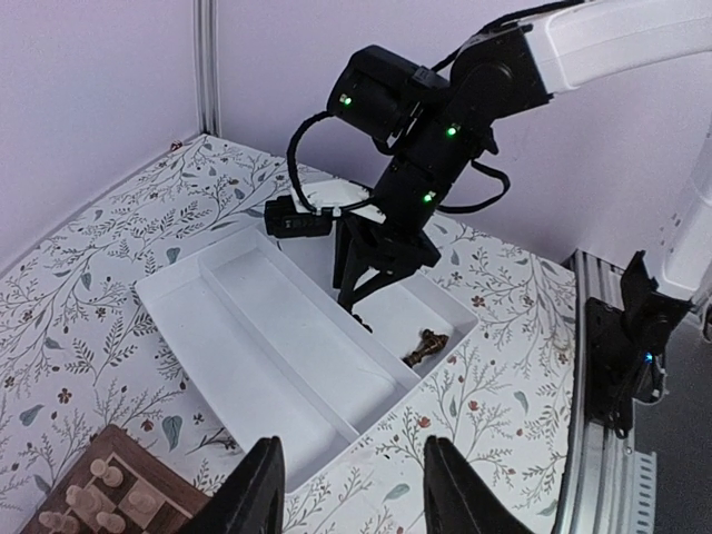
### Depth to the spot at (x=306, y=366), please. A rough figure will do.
36 centimeters

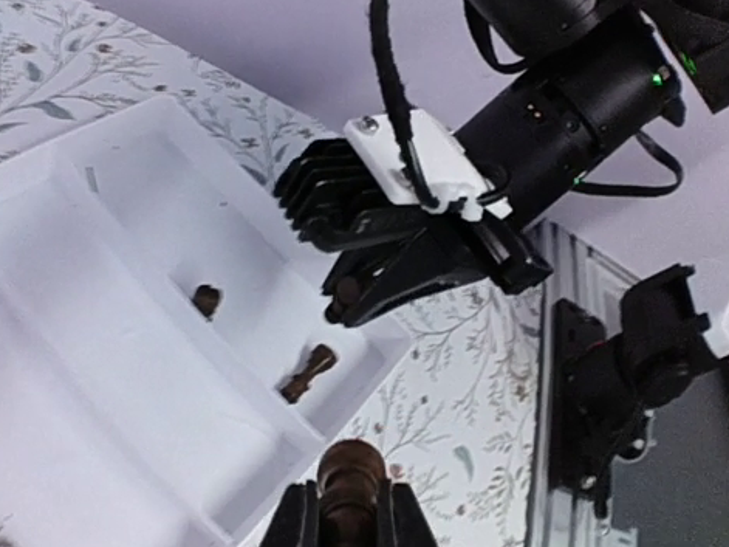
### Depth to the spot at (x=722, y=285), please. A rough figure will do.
32 centimeters

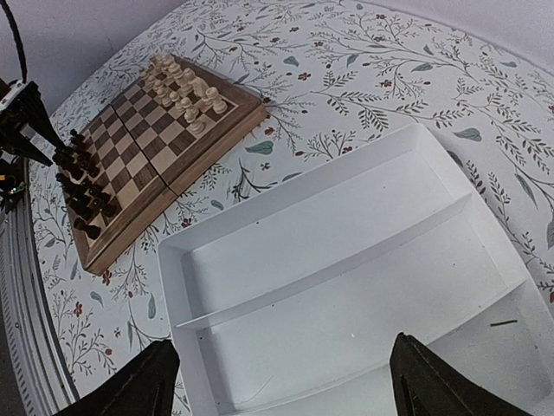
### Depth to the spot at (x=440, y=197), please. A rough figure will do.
23 centimeters

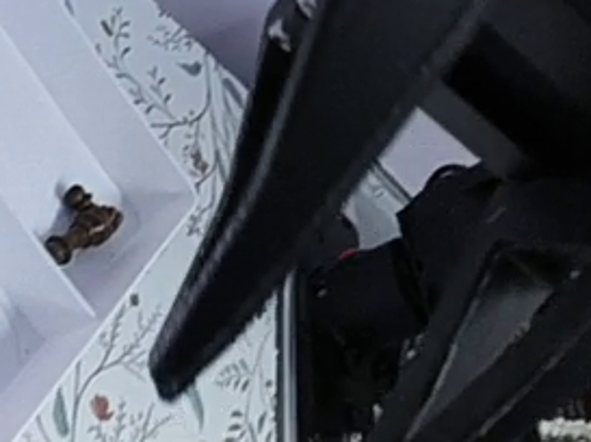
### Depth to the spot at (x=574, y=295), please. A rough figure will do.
11 centimeters

